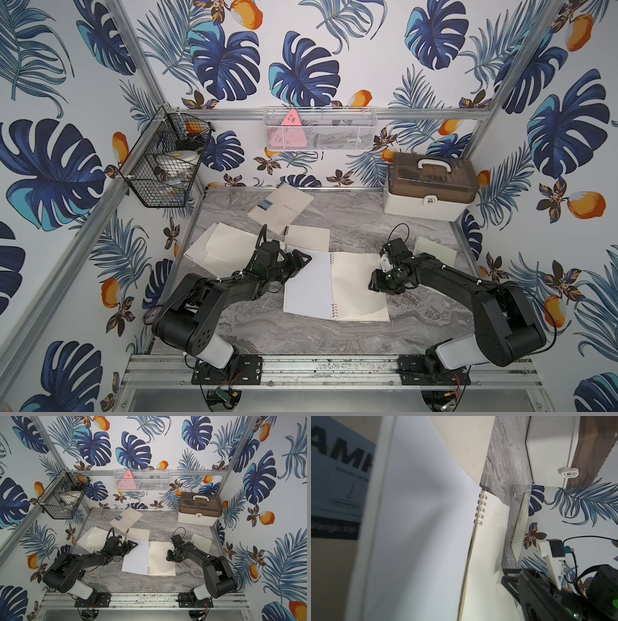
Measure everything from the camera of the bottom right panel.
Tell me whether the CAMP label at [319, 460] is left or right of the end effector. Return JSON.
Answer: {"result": "left"}
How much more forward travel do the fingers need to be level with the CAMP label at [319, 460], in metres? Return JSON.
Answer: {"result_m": 0.007}
